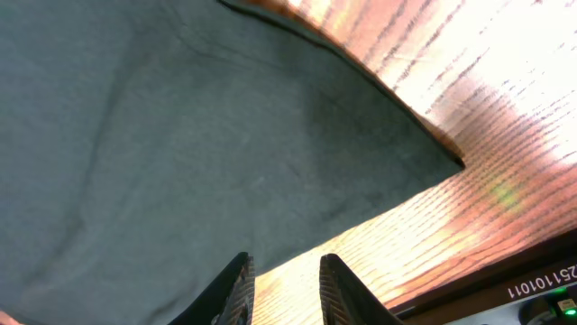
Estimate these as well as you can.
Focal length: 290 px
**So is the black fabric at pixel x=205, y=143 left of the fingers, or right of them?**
Left.

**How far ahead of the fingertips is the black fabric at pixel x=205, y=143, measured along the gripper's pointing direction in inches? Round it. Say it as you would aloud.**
Three inches.

